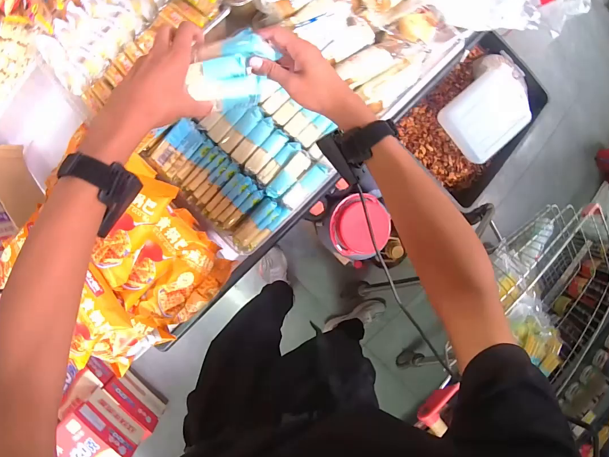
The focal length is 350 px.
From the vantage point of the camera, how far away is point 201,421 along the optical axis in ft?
1.421

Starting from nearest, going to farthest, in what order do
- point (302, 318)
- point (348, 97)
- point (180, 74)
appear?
point (180, 74) < point (348, 97) < point (302, 318)

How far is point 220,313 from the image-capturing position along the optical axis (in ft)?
4.718

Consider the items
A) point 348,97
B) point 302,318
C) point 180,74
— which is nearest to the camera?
point 180,74

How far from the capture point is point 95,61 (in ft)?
1.535

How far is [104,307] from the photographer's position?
34.4cm

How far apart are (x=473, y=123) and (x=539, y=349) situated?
0.674 m

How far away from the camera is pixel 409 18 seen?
513mm

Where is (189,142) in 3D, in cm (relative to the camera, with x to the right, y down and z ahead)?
(-18.1, -13.7, 52.3)

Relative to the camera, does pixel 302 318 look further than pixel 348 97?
Yes

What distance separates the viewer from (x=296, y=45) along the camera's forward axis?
1.156ft

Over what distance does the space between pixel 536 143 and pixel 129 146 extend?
6.726ft

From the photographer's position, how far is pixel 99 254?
362mm

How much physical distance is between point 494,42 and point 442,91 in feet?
1.007

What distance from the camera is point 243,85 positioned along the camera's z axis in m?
0.357

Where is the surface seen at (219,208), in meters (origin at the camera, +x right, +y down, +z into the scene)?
(-0.138, -0.032, 0.560)

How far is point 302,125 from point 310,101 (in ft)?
0.635

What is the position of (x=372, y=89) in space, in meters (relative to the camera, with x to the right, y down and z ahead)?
(0.118, -0.237, 0.564)

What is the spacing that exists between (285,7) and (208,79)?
0.244 metres

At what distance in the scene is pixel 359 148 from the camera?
14.43 inches

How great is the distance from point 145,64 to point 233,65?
0.327 feet

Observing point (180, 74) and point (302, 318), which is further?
point (302, 318)
